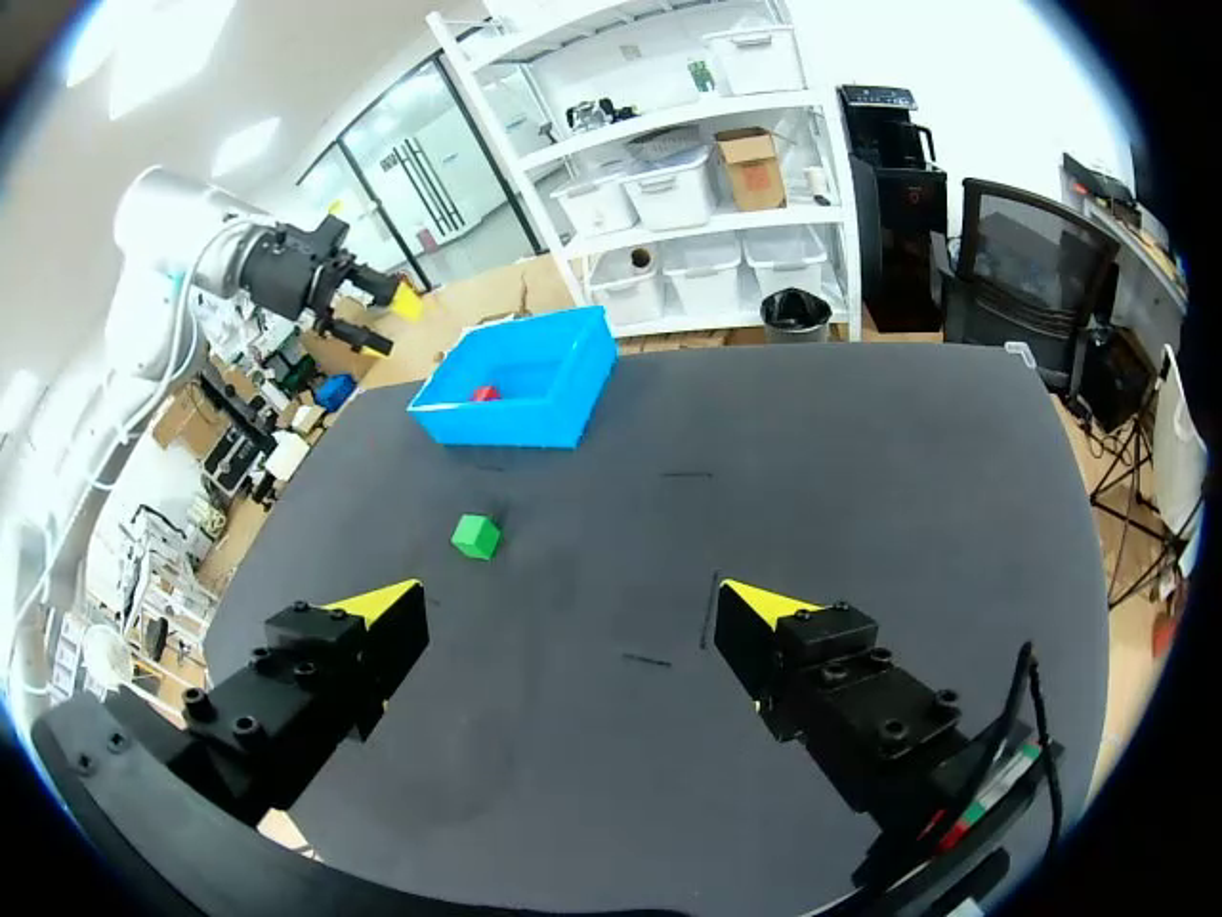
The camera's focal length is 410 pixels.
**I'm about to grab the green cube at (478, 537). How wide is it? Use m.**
0.045

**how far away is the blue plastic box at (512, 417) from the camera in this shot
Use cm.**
40.7

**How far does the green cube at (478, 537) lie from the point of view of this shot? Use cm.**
34.8

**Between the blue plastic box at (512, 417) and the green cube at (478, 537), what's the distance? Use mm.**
128

